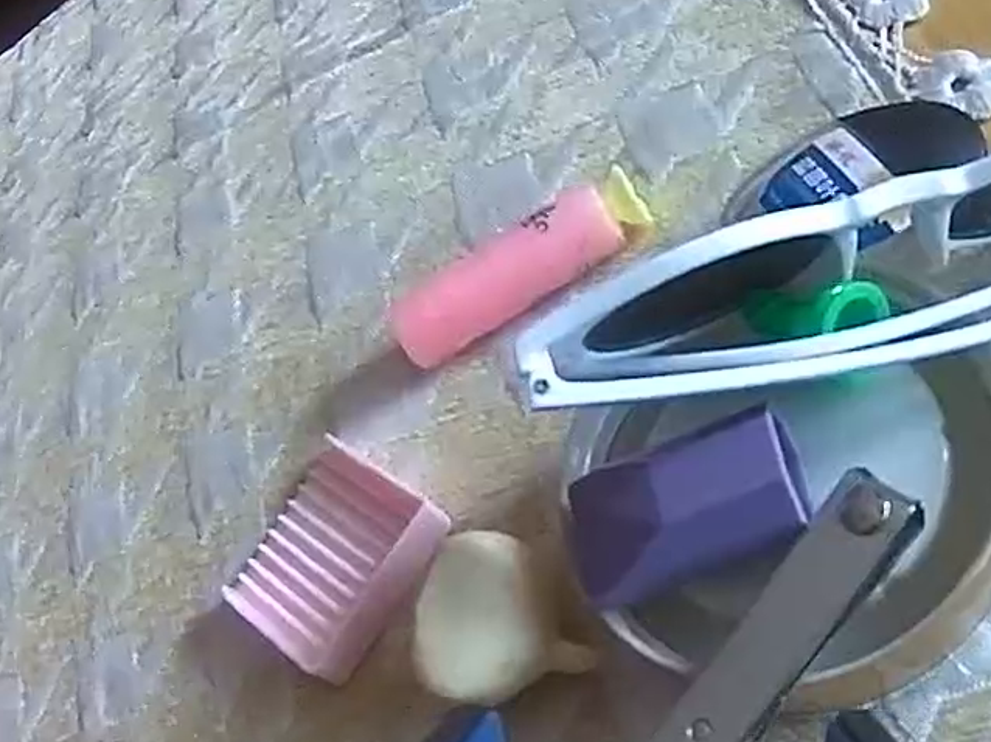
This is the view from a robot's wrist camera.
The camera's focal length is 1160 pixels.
Operator: Slicing the image top to bottom at a point between the purple block located at (x=719, y=494) and the pink comb, would the purple block located at (x=719, y=494) be in the left or right half?
Robot: right
Operator: To move the purple block located at (x=719, y=494) farther from the middle of the picture, which way would it have to go, right or left?
Robot: right
